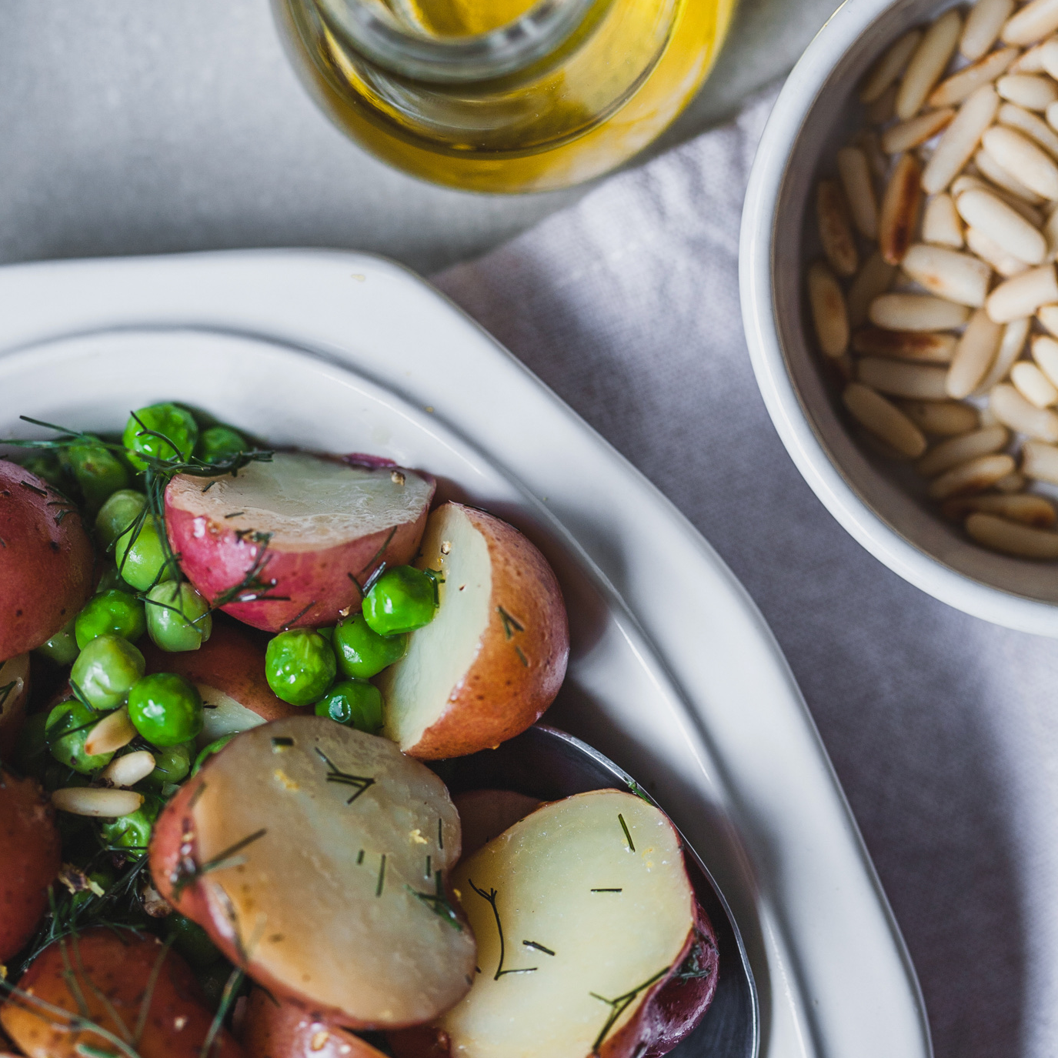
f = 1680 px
Q1. For this image, determine the depth of the red potato at pixel <573, 964>. No need to be exact.
A1. 20 cm

